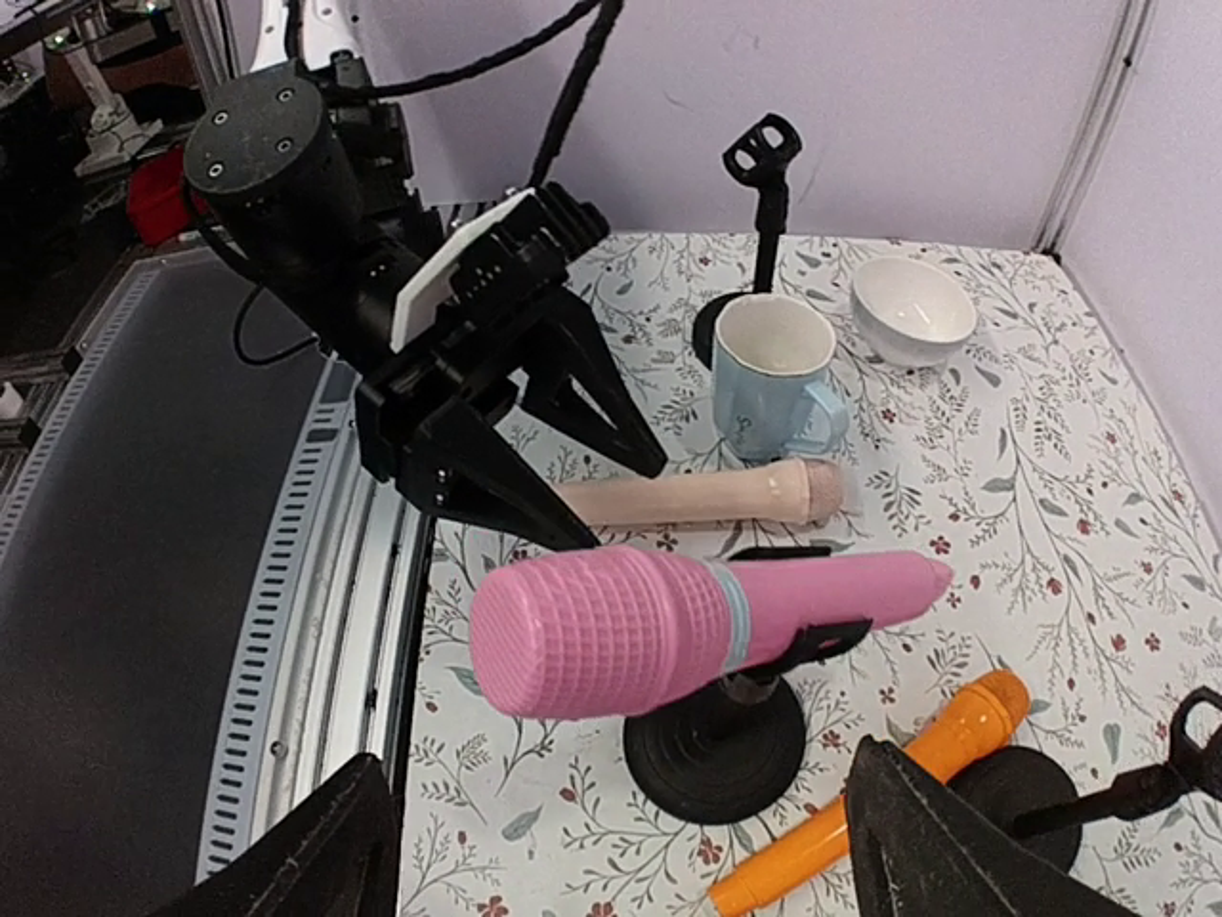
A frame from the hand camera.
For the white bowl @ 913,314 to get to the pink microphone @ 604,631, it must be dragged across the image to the left.
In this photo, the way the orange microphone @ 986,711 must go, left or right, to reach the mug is left.
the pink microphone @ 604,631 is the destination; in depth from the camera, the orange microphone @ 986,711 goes closer
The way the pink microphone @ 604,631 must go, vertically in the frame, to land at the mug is up.
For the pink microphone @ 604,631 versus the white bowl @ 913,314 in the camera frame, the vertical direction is down.
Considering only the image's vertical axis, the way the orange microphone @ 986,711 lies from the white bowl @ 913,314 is down.
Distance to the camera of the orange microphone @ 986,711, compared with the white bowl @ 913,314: closer.
